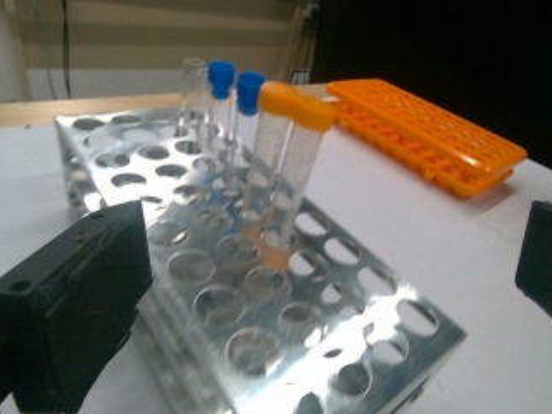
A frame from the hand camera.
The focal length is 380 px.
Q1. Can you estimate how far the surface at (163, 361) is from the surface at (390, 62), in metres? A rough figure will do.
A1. Around 1.43 metres

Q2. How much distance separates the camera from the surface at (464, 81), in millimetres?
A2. Around 1152 millimetres

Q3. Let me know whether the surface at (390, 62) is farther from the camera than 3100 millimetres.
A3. No

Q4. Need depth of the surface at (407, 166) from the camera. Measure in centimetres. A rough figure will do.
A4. Around 45 centimetres

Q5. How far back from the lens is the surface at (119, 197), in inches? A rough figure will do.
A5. Around 7 inches

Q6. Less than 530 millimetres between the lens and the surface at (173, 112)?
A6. Yes

